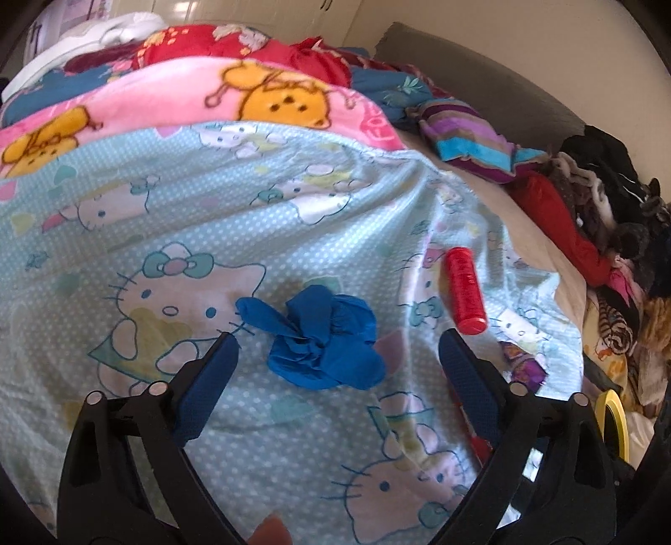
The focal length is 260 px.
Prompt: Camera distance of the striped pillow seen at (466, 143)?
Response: 55.3 cm

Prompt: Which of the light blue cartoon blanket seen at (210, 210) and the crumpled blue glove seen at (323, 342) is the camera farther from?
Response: The light blue cartoon blanket

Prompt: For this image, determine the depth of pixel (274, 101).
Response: 32.3 cm

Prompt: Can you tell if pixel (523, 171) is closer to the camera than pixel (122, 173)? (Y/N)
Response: N

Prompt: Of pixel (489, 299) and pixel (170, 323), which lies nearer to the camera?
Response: Pixel (170, 323)

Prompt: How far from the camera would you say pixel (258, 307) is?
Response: 14.3 cm

